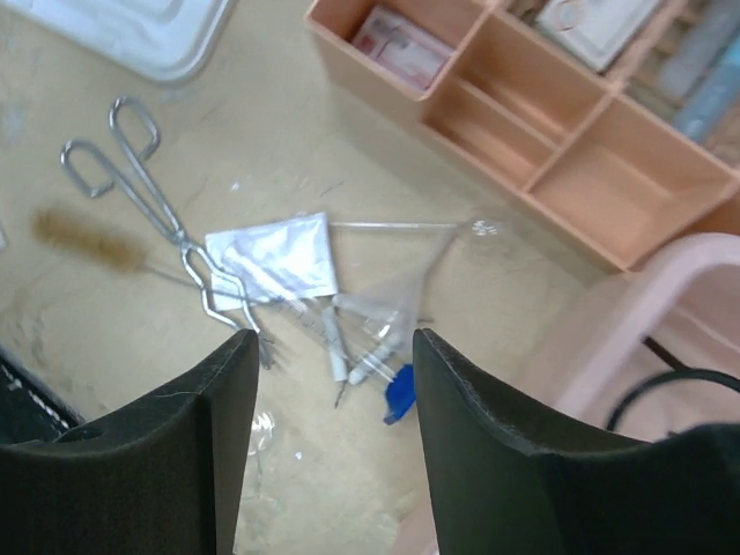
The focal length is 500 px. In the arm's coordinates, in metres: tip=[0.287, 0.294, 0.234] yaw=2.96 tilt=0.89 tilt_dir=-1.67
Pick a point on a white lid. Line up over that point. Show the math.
White lid: at (155, 35)
Spot straight below the gripper: (368, 303)
Gap right in the picture ≈ -0.156 m
Gap up in the picture ≈ 0.199 m
Picture right, in the arm's axes = (cos(yaw), sin(yaw)) = (cos(2.96), sin(2.96)) = (-0.984, 0.181)
Picture up, in the arm's axes = (-sin(yaw), cos(yaw)) = (-0.181, -0.984)
Move = gap right × picture right + gap up × picture up = -0.156 × (-0.984, 0.181) + 0.199 × (-0.181, -0.984) = (0.117, -0.224) m
Goal = tip + move = (0.287, 0.294) + (0.117, -0.224) = (0.404, 0.070) m
Distance to move = √(0.117² + (-0.224)²) = 0.253 m
Lined up before moving (within 0.02 m)? 0.253 ≥ 0.02, so no
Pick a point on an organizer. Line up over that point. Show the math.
Organizer: at (638, 190)
Spot straight below the gripper: (368, 303)
Gap right in the picture ≈ 0.177 m
Gap up in the picture ≈ 0.075 m
Picture right, in the arm's axes = (cos(yaw), sin(yaw)) = (cos(2.96), sin(2.96)) = (-0.984, 0.181)
Picture up, in the arm's axes = (-sin(yaw), cos(yaw)) = (-0.181, -0.984)
Move = gap right × picture right + gap up × picture up = 0.177 × (-0.984, 0.181) + 0.075 × (-0.181, -0.984) = (-0.188, -0.042) m
Goal = tip + move = (0.287, 0.294) + (-0.188, -0.042) = (0.099, 0.252) m
Distance to move = √((-0.188)² + (-0.042)²) = 0.193 m
Lined up before moving (within 0.02 m)? 0.193 ≥ 0.02, so no
